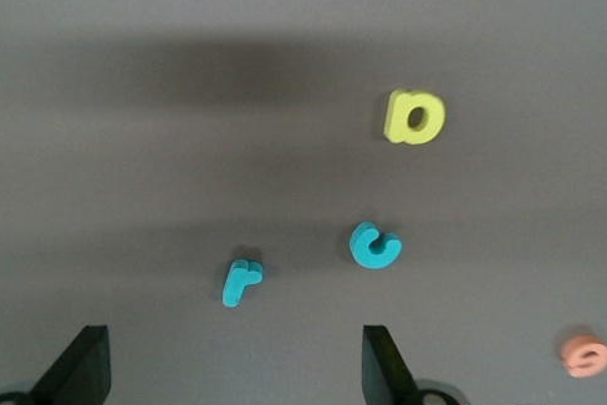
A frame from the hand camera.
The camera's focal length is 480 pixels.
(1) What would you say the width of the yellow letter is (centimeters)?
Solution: 2.7 cm
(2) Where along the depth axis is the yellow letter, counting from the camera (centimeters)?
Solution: 21.9 cm
